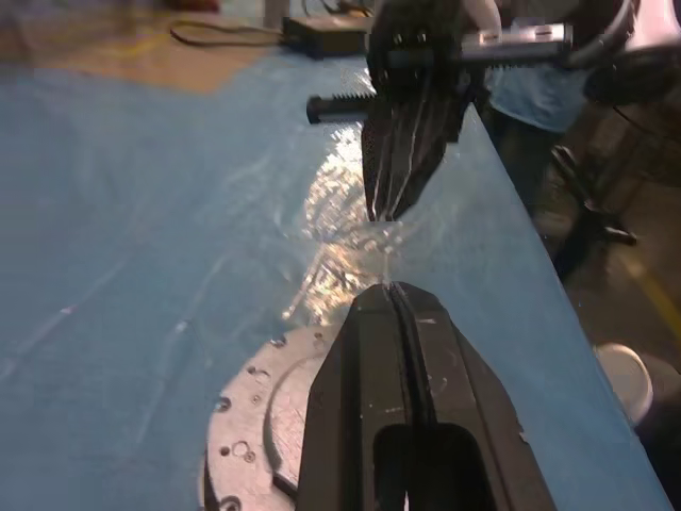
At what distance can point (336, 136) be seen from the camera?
0.466 meters

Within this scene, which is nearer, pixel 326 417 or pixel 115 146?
pixel 326 417

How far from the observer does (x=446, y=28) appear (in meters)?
0.173

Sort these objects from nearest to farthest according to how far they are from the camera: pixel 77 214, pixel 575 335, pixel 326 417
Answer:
1. pixel 326 417
2. pixel 575 335
3. pixel 77 214

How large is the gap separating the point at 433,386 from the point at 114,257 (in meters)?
0.267

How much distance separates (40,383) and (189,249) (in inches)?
4.67

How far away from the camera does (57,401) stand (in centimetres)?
19.1

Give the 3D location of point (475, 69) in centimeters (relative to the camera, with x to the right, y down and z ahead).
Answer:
(5.6, -7.9, 17.4)

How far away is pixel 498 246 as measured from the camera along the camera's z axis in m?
0.329

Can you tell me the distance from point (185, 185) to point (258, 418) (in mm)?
253

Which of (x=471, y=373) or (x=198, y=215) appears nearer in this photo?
(x=471, y=373)

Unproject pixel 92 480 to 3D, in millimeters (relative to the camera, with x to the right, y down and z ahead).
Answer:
(-101, 90, 166)

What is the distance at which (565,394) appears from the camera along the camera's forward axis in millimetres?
225

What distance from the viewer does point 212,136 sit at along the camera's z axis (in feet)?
1.416

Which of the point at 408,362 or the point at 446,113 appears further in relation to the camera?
the point at 446,113

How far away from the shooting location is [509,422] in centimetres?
6.3

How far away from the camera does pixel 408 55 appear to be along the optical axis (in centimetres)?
17.8

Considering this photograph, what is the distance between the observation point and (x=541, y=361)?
24.1 cm

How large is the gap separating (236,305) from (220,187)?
0.140m

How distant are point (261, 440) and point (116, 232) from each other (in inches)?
8.41

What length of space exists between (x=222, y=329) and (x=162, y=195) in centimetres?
15.7

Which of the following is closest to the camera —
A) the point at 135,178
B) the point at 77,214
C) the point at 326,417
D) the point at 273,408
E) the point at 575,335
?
the point at 326,417

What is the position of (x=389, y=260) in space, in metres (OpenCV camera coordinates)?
(0.035, 0.001, 0.303)
